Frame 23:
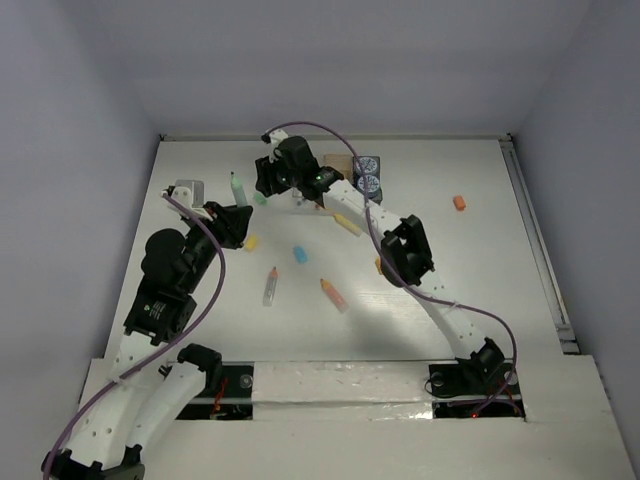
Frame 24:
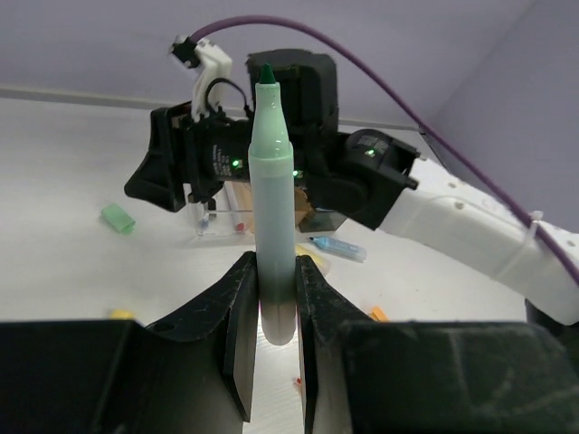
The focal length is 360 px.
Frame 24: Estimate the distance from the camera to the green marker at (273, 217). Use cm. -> 11.8 cm
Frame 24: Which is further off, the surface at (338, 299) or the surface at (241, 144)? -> the surface at (241, 144)
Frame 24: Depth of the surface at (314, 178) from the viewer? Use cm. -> 28.8 cm
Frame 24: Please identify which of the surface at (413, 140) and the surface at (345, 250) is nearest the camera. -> the surface at (345, 250)
